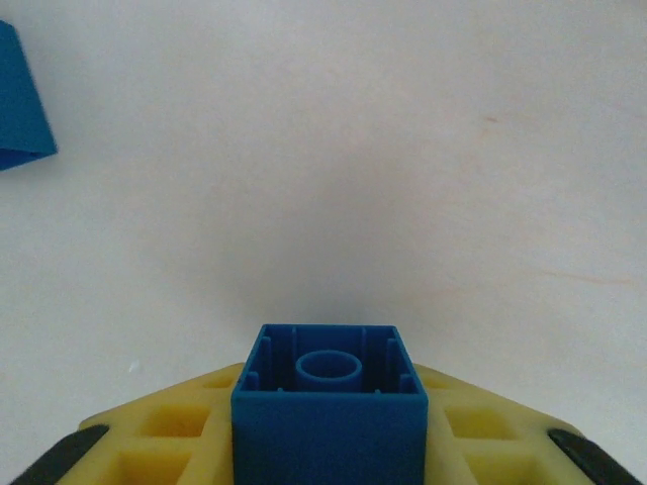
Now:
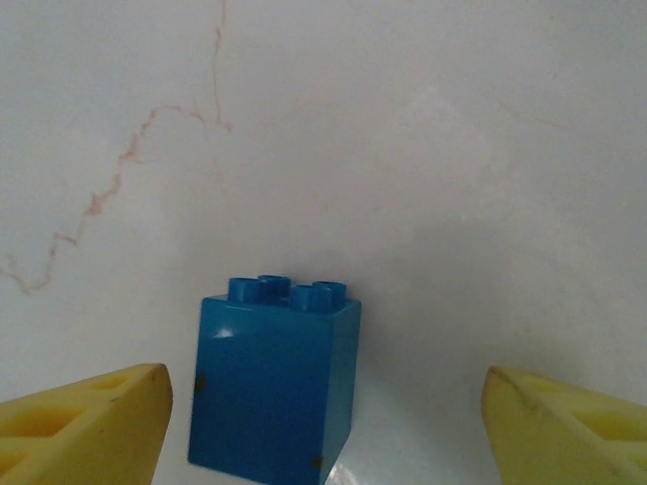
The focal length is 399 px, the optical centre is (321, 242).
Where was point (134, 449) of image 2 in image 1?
on the gripper
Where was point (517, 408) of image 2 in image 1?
on the gripper
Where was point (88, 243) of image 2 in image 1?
out of view
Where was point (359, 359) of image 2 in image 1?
[34, 81]
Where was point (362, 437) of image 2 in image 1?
[66, 147]
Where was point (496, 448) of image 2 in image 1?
on the gripper
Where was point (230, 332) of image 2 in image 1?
out of view
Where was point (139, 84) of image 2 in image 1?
out of view
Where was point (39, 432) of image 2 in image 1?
on the gripper
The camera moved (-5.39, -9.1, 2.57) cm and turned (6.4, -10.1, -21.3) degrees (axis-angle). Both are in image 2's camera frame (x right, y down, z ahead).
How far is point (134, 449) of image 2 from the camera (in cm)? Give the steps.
In image 1: it moves with the camera, so can't triangulate
Depth by eye: about 7.8 cm
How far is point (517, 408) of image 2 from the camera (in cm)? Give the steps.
In image 1: it moves with the camera, so can't triangulate
Depth by eye: about 7.8 cm
